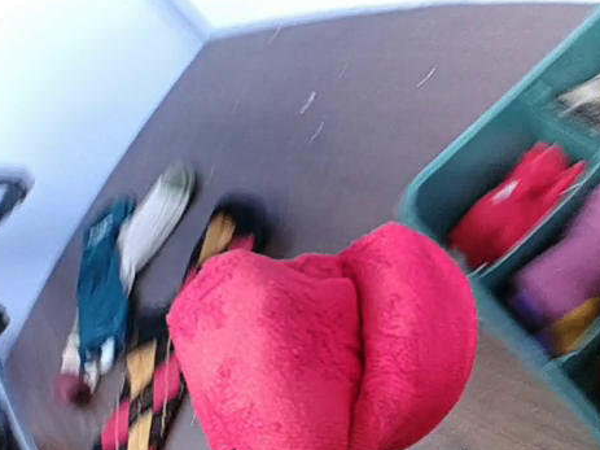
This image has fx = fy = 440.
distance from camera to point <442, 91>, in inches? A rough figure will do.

About 15 inches

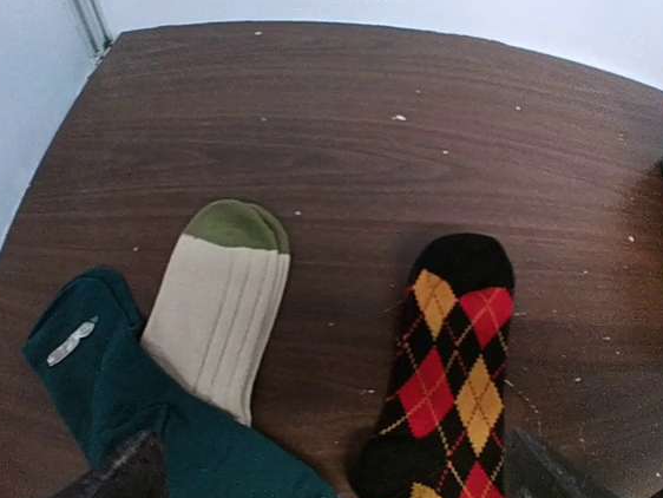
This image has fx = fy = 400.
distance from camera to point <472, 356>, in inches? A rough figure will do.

About 10 inches

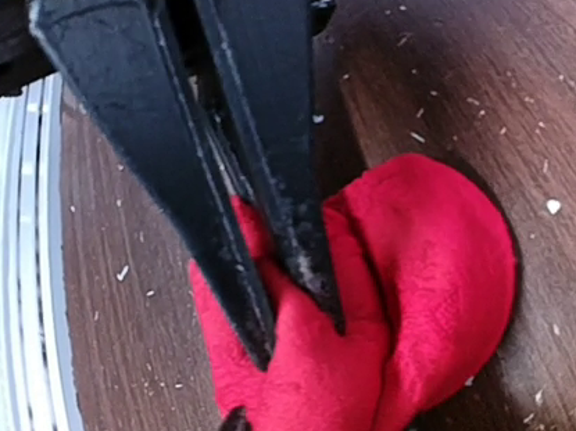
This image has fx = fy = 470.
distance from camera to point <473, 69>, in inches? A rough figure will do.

About 4 inches

